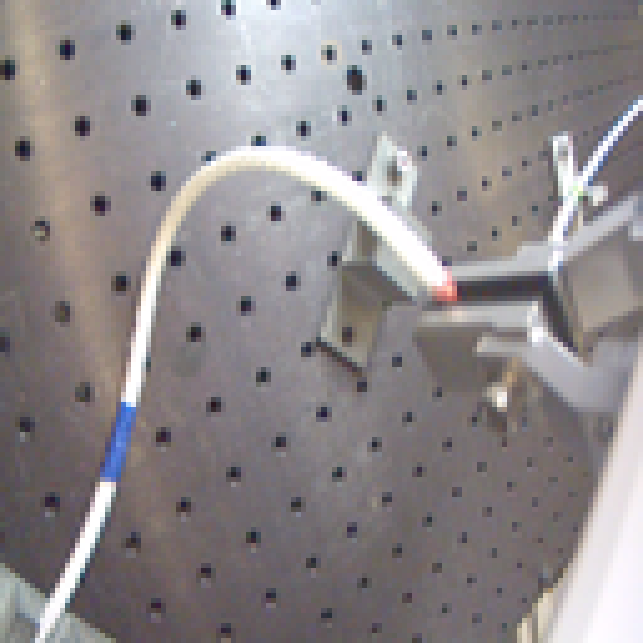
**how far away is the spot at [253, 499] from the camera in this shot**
22.6 cm.

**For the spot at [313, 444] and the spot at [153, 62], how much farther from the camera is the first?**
4.5 cm.

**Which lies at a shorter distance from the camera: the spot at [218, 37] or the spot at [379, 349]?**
The spot at [218, 37].

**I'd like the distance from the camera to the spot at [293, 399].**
23.8 cm.

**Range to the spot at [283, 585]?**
23.5 cm.

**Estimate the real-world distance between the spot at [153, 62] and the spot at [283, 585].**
18.3 cm.

